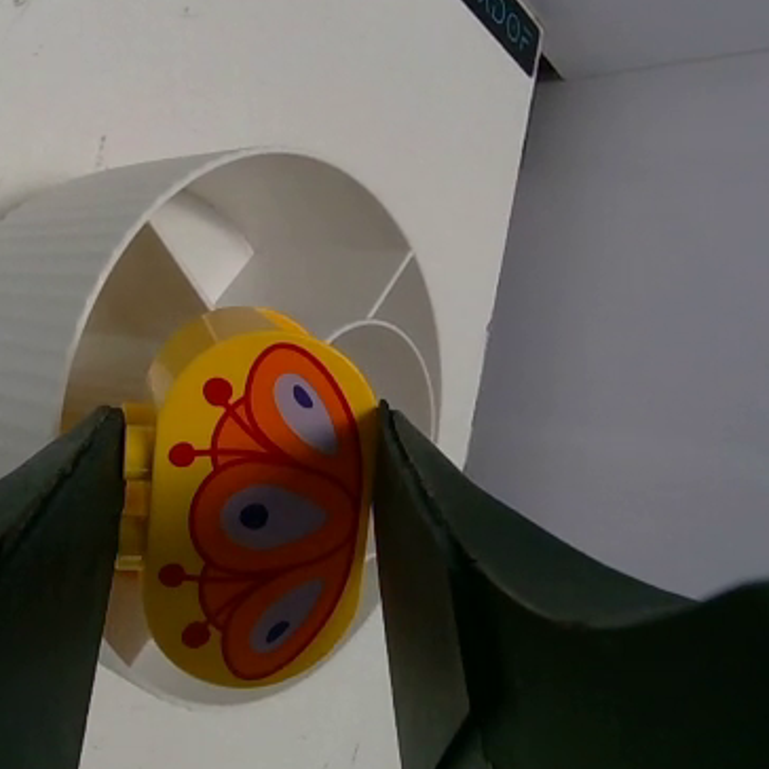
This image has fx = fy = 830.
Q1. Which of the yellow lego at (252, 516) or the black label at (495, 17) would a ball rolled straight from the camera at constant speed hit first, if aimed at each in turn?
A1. the yellow lego

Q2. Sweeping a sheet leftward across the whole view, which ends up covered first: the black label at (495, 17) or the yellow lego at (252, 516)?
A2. the black label

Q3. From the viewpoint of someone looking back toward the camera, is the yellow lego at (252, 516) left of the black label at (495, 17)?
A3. no

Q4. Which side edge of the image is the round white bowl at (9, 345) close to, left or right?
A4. left

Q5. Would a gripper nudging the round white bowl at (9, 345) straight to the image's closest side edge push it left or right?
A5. left

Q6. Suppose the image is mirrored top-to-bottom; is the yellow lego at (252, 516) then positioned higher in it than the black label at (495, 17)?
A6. yes

